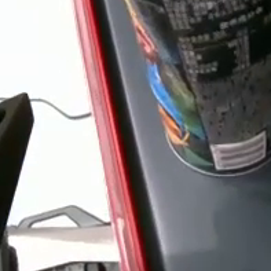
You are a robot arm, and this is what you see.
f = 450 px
Question: depth of the spot at (x=236, y=48)
Answer: roughly 128 millimeters

Question: Tell me how far into the scene the spot at (x=154, y=15) sits, measured from the camera.
Answer: roughly 118 millimeters

Question: Could you estimate how far the spot at (x=203, y=96) is from the camera?
Answer: roughly 153 millimeters

Question: please estimate depth for the spot at (x=208, y=15)
Answer: roughly 114 millimeters

Question: need distance the spot at (x=236, y=48) to the spot at (x=249, y=125)
Answer: roughly 55 millimeters

Question: Depth of the spot at (x=165, y=157) from the viewer?
Answer: roughly 244 millimeters

Question: The spot at (x=246, y=28) vs the spot at (x=249, y=125), which is nearer the lens?
Answer: the spot at (x=246, y=28)

Question: dist the spot at (x=208, y=15) to the spot at (x=154, y=15)?
Answer: roughly 14 millimeters

